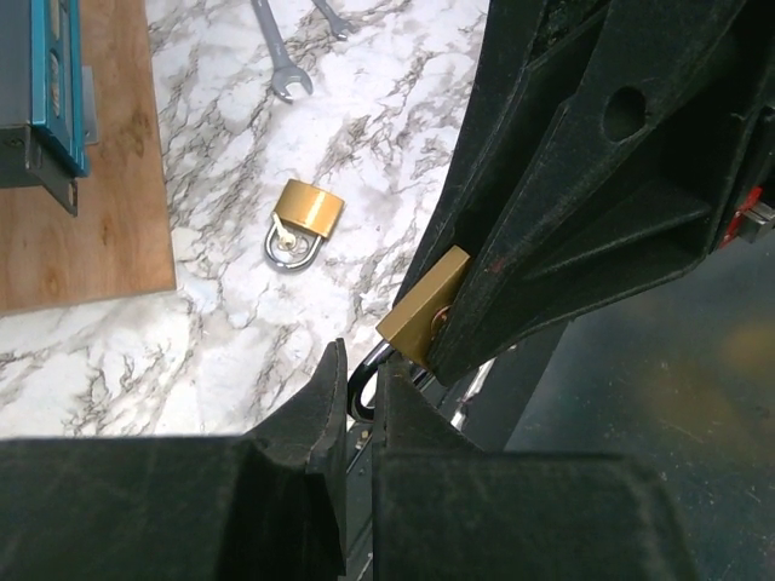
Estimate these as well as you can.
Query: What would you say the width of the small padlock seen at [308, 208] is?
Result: Something like 5.4cm.
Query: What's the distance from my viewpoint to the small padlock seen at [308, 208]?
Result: The depth is 51.5cm.
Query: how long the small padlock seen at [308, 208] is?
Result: 9.6cm, roughly.
